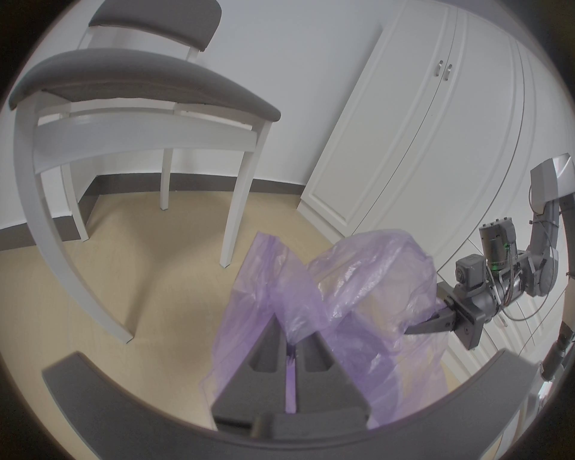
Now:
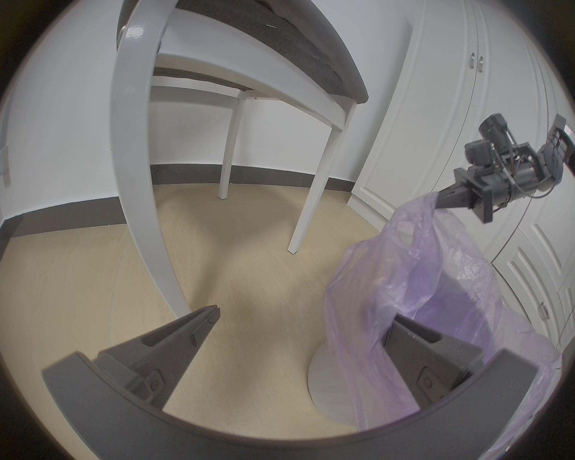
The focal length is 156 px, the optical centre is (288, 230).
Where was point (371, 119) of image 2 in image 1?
[326, 123]
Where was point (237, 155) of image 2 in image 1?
[179, 163]
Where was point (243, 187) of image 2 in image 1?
[188, 194]
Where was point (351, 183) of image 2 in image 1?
[302, 188]
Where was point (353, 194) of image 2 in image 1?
[302, 200]
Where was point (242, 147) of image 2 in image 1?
[184, 154]
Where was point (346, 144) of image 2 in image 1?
[299, 148]
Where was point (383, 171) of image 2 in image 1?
[330, 178]
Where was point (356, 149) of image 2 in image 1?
[310, 153]
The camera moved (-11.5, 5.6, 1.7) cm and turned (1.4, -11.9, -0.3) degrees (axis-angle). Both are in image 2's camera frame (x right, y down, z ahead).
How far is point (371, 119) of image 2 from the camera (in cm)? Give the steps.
Match in image 1: (326, 123)
Lens distortion: too large to triangulate
Estimated depth ~ 85.9 cm
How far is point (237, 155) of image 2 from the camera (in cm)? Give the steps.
Match in image 1: (179, 163)
Lens distortion: too large to triangulate
Estimated depth ~ 66.8 cm
